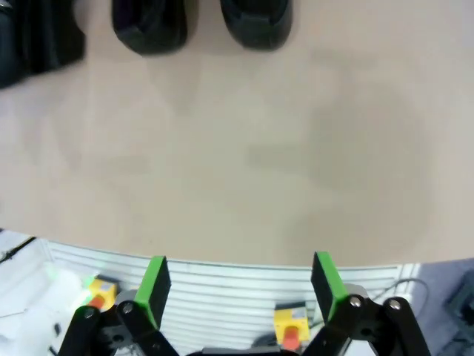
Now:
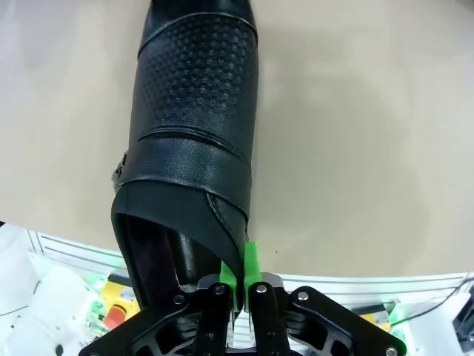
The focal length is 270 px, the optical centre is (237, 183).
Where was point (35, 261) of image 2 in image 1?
[48, 267]
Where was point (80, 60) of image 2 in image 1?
[47, 143]
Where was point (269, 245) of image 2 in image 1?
[145, 238]
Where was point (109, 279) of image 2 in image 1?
[96, 277]
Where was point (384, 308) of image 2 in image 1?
[304, 305]
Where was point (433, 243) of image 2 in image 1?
[262, 239]
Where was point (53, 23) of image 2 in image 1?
[33, 123]
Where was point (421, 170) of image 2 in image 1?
[219, 185]
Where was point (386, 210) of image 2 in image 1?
[205, 214]
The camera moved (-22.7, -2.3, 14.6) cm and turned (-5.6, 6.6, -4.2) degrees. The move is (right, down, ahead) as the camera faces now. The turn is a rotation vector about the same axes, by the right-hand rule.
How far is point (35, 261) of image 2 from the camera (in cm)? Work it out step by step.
Same point in image 1: (48, 267)
Lens distortion: too large to triangulate
Estimated depth ≈ 49.2 cm
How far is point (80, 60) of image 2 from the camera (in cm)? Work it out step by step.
Same point in image 1: (47, 143)
Lens distortion: too large to triangulate
Estimated depth ≈ 18.8 cm
